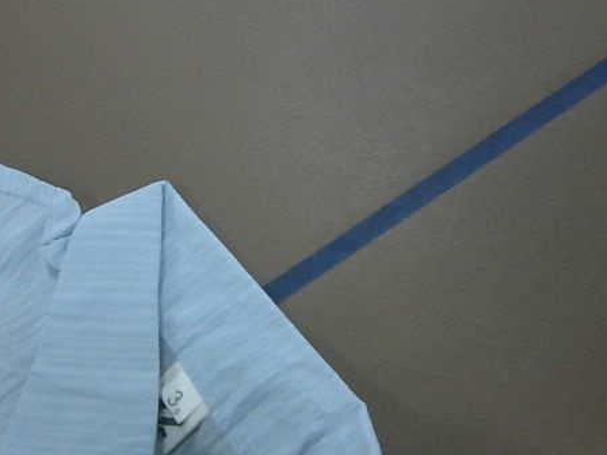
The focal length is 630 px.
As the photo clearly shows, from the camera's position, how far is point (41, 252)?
279 millimetres

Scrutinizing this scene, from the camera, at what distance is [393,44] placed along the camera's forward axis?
0.961 feet

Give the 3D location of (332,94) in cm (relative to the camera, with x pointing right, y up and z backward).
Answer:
(1.3, 6.2, -28.7)

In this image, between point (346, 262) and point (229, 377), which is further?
point (346, 262)

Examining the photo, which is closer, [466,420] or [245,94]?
[466,420]

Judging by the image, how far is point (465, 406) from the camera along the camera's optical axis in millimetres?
203

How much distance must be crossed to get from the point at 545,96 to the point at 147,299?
0.590ft

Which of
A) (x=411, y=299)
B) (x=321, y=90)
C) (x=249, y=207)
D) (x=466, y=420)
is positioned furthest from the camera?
(x=321, y=90)

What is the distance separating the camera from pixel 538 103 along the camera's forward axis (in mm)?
255

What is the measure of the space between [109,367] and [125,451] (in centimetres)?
3.2

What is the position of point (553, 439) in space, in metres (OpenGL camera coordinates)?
(0.076, -0.065, -0.192)

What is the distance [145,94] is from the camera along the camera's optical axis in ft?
1.05

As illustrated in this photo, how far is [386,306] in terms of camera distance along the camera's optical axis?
0.744 feet

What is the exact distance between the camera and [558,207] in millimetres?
230

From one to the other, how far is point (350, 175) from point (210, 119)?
7.9cm

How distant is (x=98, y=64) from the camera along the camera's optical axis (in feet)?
1.12

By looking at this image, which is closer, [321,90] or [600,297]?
[600,297]

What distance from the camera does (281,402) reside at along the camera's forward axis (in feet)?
0.69

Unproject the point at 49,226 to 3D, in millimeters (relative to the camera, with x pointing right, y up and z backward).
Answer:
(-115, 0, -285)

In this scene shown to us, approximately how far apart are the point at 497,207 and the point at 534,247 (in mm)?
21

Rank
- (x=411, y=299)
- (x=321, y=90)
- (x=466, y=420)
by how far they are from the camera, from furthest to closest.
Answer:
(x=321, y=90)
(x=411, y=299)
(x=466, y=420)

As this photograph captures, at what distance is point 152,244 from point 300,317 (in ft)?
0.22

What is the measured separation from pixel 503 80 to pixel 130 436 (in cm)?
20.2
